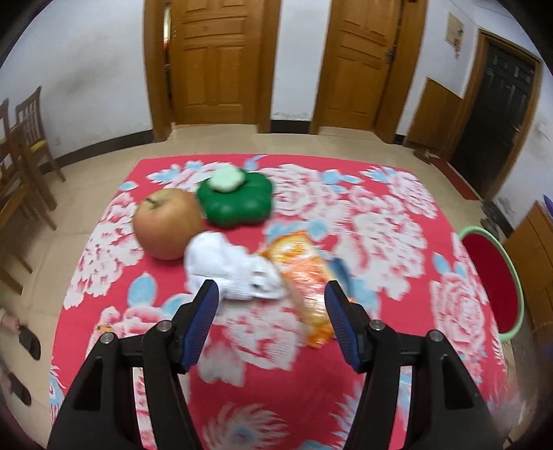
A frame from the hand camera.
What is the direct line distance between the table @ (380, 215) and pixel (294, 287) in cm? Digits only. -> 17.8
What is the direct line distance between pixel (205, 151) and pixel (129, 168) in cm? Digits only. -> 59.3
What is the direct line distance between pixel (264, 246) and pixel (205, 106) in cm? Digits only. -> 190.3
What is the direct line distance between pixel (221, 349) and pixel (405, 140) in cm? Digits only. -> 255.7
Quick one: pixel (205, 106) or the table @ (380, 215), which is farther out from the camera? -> pixel (205, 106)
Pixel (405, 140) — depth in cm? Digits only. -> 189.7
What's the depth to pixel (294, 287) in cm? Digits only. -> 17.2
